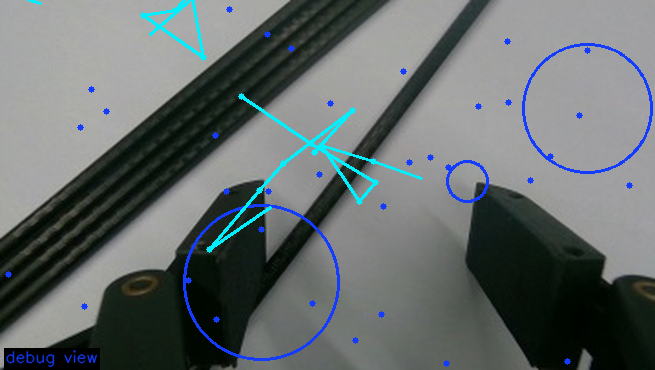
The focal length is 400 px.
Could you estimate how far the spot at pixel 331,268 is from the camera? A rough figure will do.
approximately 114 mm

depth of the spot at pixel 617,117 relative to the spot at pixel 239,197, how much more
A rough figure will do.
approximately 42 mm

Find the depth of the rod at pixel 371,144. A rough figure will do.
approximately 125 mm

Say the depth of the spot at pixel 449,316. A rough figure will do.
approximately 109 mm

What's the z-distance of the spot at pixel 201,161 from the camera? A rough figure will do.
approximately 123 mm

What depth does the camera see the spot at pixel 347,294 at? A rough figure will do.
approximately 113 mm

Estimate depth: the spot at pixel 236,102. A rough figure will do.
approximately 126 mm

